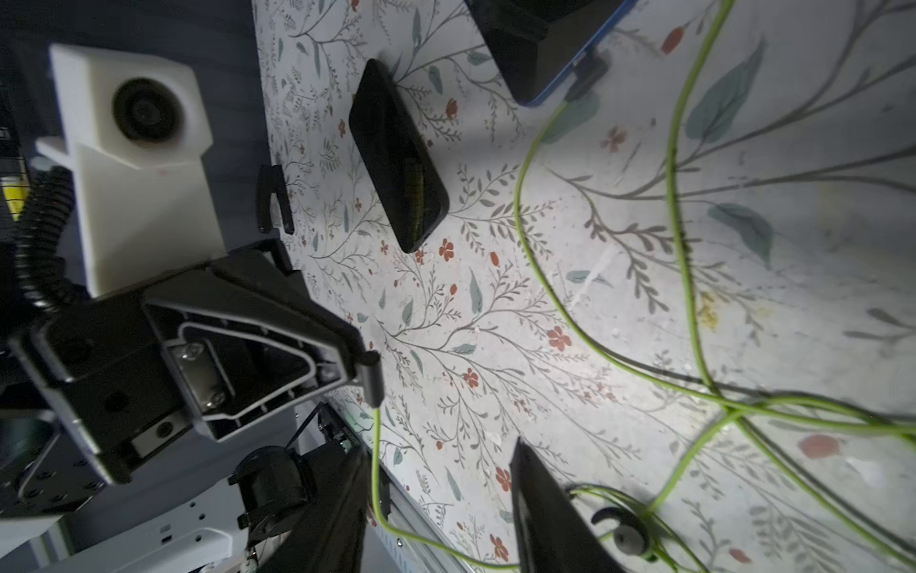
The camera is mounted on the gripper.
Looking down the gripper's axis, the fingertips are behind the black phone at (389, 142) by 0.227 m.
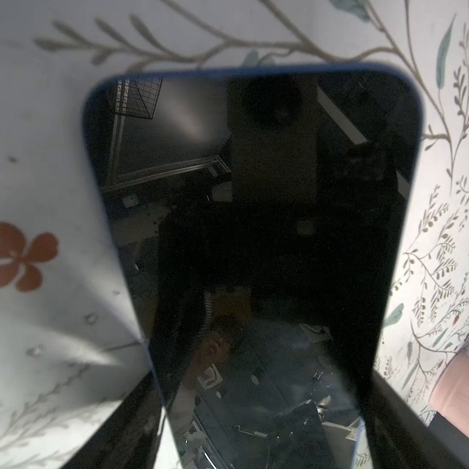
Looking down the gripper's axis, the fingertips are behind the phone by 0.010 m.
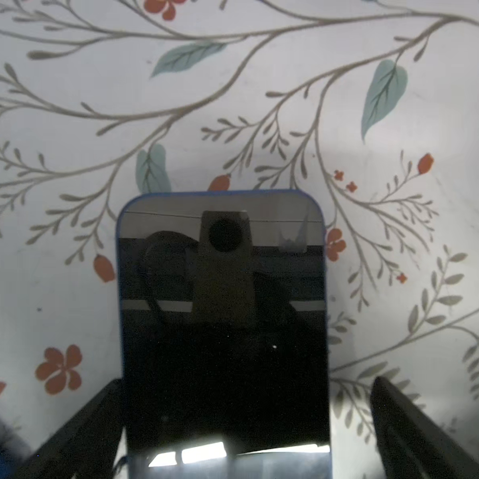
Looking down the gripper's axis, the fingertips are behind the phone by 0.016 m.
